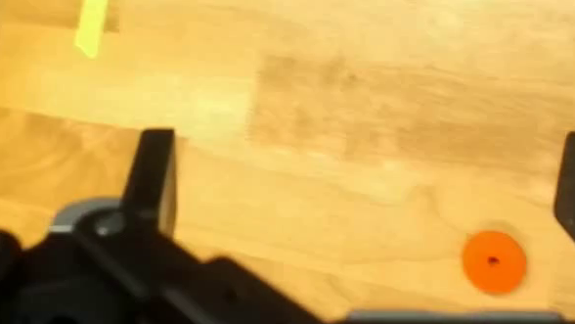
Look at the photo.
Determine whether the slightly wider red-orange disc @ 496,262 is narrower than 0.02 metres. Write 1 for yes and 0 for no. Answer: 0
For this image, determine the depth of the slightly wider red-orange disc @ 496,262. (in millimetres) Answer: 454
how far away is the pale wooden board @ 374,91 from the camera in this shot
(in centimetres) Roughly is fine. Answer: 51
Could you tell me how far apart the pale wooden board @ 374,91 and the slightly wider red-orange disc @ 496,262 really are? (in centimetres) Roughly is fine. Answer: 14
